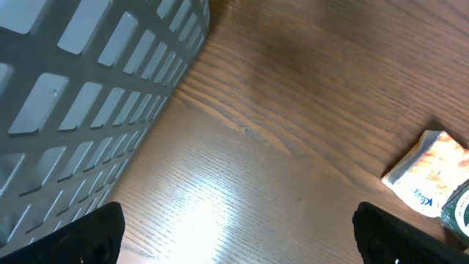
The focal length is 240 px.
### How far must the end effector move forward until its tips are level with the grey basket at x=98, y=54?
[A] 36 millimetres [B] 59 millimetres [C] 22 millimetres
A

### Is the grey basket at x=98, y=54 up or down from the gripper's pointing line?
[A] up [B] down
A

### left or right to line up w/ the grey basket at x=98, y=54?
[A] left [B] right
A

